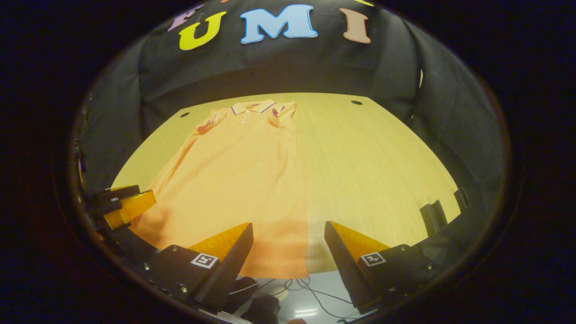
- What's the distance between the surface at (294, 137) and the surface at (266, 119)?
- 145 mm
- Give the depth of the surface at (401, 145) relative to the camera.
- 327 mm
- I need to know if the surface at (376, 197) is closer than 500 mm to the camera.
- yes
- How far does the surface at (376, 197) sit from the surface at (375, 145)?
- 181 mm
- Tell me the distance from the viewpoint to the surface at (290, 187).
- 250 mm
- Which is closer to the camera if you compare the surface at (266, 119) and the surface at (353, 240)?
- the surface at (353, 240)
